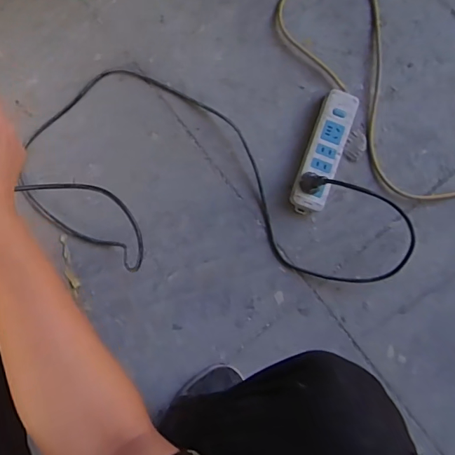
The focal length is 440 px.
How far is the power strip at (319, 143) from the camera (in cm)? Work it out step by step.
Edges: (344, 92), (302, 214)
True size ≈ 21.4 cm
Size in pixels = √((344 - 302)² + (214 - 92)²) = 129 px
Depth = focal length × true size / size in pixels = 440 × 21.4 / 129 = 73.0 cm
